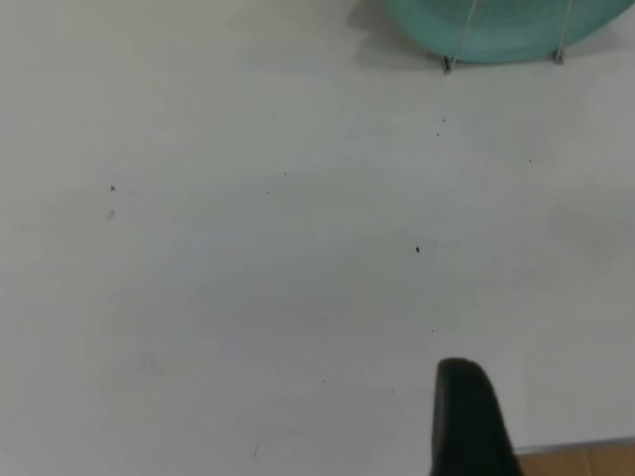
Query: Quick one: depth of pixel x=306, y=312 in centimeters?
Result: 45.1
Query: Quick one: depth of pixel x=249, y=321 in centimeters?
Result: 45.0
Query: What's the camera's distance to pixel x=279, y=360 in centimeters?
Result: 43.7
Query: What distance separates pixel x=473, y=77 from the camera in centimeters?
Result: 53.4
Query: Could you estimate how far pixel x=415, y=247 is from the camera in centimeters?
Result: 46.9
Query: what is distance between pixel x=249, y=321 and pixel x=611, y=12
Report lengths in centimeters.
Result: 32.9
Query: Where along the depth axis is pixel x=293, y=146, counting from the camera in centimeters?
Result: 51.1
Query: From the camera, how far is pixel x=611, y=12 in centimeters?
Result: 50.0
